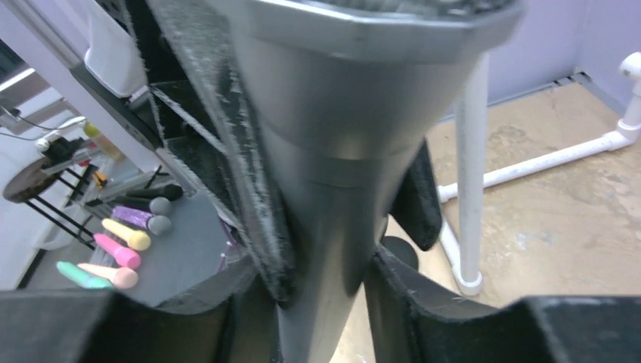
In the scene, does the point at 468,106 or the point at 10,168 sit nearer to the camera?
the point at 468,106

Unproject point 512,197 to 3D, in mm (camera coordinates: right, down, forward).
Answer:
(344, 22, 605)

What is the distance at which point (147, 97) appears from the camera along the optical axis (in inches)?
16.28

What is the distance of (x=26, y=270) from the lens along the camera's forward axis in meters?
2.327

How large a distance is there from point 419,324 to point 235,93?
0.063 meters

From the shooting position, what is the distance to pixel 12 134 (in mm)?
999

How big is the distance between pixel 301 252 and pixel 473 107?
0.730 ft

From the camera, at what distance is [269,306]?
119 mm

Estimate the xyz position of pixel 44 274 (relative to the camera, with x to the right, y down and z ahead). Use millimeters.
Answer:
(-1974, 615, 2266)

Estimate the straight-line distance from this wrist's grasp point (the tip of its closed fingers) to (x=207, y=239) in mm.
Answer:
711

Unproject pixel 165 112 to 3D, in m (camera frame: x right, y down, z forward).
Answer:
(-0.056, -0.026, 0.114)

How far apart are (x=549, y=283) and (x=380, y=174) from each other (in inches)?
21.82

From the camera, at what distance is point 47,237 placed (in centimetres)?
252.0

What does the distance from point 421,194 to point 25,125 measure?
4.395ft

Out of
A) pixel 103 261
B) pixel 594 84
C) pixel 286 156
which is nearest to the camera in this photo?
pixel 286 156

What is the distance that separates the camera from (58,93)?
1000mm

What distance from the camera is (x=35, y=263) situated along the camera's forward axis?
7.826 ft

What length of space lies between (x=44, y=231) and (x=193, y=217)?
253.1 cm

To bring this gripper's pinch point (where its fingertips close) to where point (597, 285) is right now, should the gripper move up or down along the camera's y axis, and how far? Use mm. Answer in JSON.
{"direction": "down", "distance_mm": 118}

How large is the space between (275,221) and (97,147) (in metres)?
1.702

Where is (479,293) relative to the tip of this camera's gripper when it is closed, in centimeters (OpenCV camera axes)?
(24.4, 14.3, 36.9)

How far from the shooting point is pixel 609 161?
23.06 inches

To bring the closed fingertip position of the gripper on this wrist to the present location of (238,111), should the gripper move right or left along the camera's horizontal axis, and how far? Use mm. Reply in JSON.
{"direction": "left", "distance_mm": 18}

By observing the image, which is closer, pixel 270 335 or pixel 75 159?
pixel 270 335

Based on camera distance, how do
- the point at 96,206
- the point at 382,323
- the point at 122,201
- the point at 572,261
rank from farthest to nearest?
the point at 96,206 > the point at 122,201 > the point at 572,261 > the point at 382,323

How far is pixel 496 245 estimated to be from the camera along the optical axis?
55.8 cm

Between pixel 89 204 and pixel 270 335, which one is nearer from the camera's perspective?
pixel 270 335
